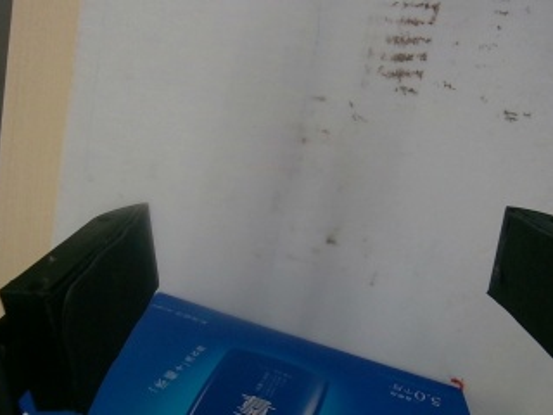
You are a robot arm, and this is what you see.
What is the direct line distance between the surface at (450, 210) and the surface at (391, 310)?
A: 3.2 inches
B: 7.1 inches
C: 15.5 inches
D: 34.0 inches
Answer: A: 3.2 inches
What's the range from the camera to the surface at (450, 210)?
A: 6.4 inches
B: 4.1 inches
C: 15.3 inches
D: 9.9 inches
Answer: D: 9.9 inches
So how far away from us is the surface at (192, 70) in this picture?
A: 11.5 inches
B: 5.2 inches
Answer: A: 11.5 inches
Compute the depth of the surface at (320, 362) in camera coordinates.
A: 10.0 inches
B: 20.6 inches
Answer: A: 10.0 inches
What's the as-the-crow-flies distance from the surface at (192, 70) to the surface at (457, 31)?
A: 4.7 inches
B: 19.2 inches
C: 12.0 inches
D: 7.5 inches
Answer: D: 7.5 inches
